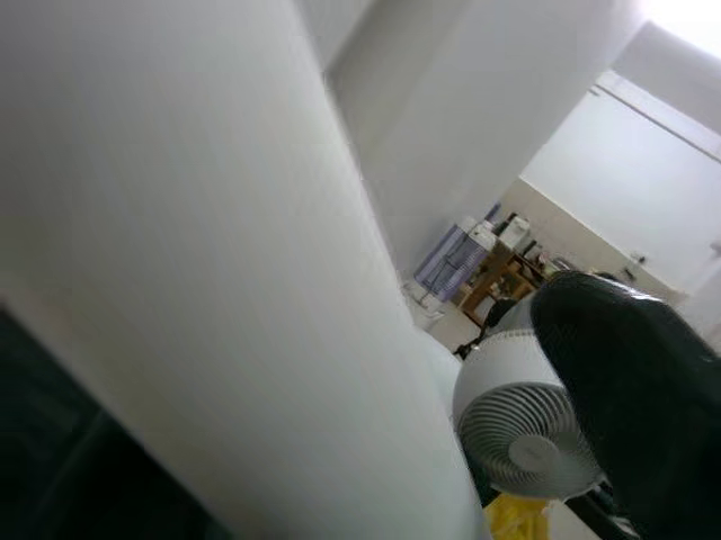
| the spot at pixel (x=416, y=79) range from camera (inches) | 34.6 |
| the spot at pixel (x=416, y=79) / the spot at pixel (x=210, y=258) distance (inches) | 34.3 |
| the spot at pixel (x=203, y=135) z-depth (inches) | 3.6 |
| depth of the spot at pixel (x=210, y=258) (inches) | 3.8 |
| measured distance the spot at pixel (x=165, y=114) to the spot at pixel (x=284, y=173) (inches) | 1.1 |
